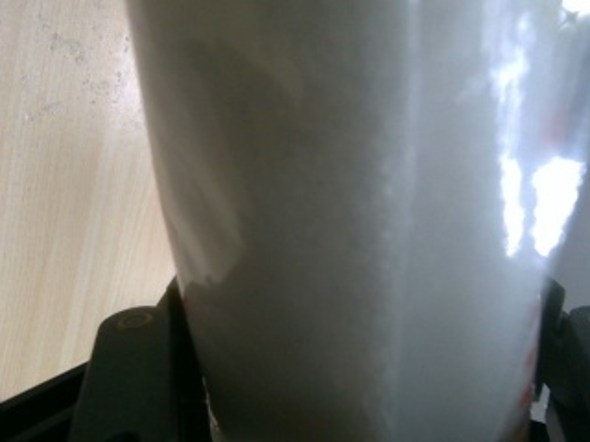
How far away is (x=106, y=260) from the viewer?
0.249 meters

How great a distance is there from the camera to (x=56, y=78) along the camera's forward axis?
175 mm

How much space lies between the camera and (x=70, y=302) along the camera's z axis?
22.7cm

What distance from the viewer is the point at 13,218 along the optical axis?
17.4cm

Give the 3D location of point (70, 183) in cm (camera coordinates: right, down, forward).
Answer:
(-11.1, -1.9, 20.1)

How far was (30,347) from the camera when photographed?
206 millimetres

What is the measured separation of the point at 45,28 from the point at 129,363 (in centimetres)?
15.9

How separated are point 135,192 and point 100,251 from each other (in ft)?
0.141

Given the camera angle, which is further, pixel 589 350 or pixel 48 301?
pixel 48 301

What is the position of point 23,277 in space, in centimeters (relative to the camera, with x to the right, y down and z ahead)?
(-12.5, 2.6, 18.8)

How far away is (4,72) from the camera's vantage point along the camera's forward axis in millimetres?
152

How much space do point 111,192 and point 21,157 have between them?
6.8 cm

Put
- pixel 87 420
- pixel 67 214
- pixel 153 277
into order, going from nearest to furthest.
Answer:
pixel 87 420 < pixel 67 214 < pixel 153 277

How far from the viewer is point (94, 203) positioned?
22.4cm

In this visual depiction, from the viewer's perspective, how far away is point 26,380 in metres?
0.209

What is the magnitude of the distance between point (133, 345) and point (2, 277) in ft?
0.485

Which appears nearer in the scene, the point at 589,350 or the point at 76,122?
the point at 589,350
